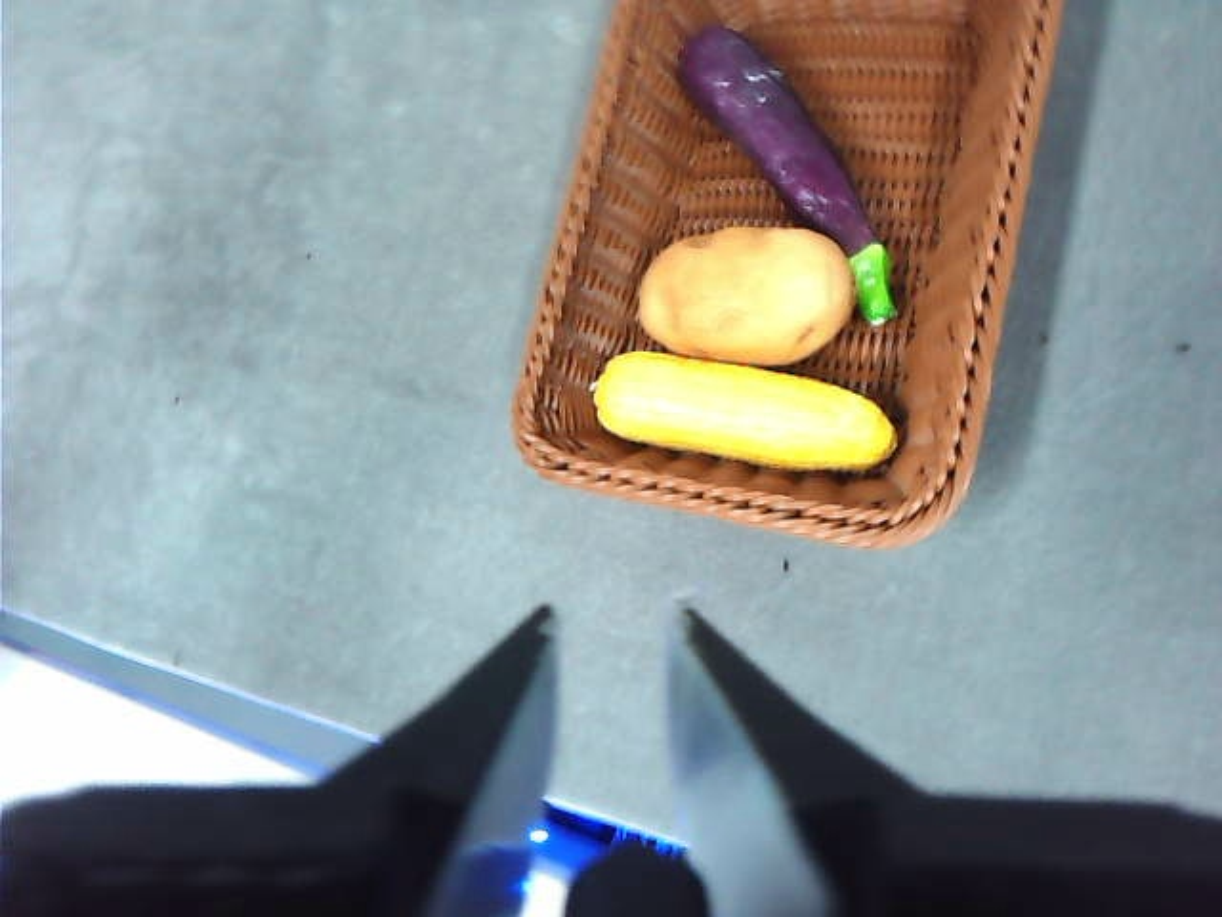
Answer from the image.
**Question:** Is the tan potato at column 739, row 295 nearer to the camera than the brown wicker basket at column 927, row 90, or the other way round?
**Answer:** the tan potato

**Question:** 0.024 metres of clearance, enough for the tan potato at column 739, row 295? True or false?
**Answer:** false

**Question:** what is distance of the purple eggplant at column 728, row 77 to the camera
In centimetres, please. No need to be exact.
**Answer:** about 39 centimetres

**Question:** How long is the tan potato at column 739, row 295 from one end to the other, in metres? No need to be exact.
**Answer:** about 0.09 metres

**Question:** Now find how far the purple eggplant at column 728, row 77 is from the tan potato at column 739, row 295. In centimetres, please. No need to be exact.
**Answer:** about 11 centimetres

